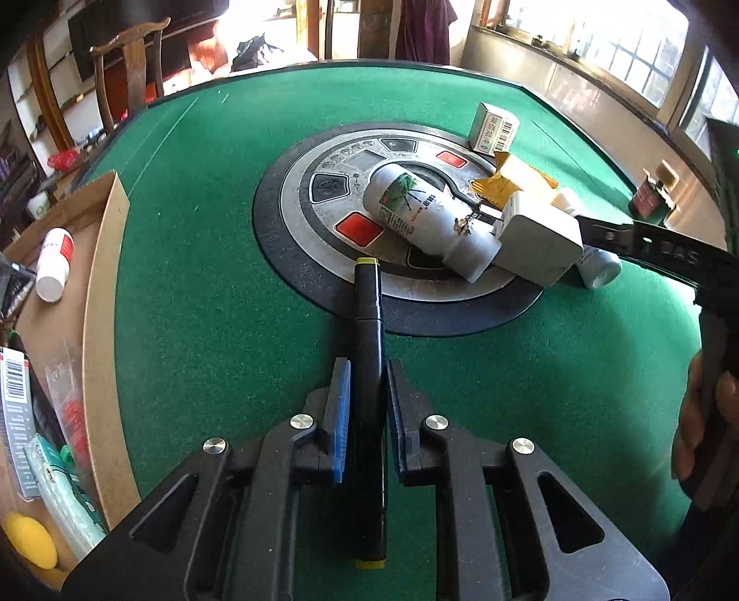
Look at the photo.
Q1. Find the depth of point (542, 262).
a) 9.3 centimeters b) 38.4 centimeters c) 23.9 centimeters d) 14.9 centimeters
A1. d)

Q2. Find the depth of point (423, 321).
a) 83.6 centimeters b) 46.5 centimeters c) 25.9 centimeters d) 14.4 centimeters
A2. d)

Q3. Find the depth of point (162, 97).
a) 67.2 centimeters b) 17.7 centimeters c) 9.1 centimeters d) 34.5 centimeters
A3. d)

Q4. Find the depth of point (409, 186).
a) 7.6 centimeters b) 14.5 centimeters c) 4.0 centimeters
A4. b)

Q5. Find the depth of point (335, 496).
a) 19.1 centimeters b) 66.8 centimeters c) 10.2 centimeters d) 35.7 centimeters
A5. c)

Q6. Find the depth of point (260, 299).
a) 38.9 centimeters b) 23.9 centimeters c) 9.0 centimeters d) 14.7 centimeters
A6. d)

